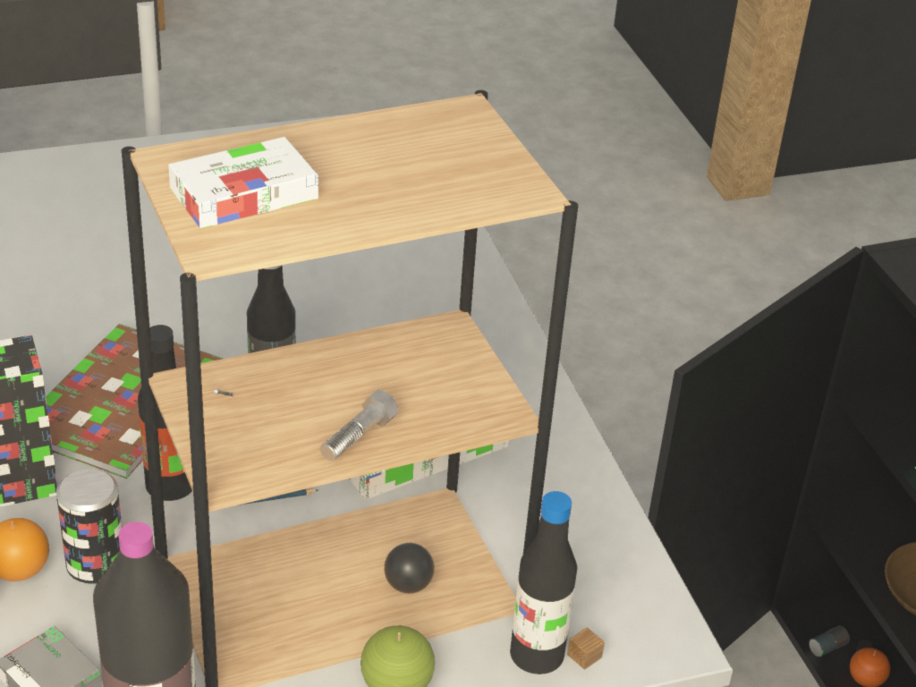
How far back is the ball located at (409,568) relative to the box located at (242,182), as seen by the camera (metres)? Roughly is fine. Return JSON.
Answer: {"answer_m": 0.4}
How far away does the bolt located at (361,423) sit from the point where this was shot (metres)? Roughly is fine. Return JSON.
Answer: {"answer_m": 1.6}
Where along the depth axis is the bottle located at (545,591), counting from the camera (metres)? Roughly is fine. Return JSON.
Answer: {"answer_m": 1.7}
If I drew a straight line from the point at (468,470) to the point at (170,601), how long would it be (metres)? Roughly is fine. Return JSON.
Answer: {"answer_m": 0.6}
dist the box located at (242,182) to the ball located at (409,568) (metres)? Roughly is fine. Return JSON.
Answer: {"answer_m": 0.5}
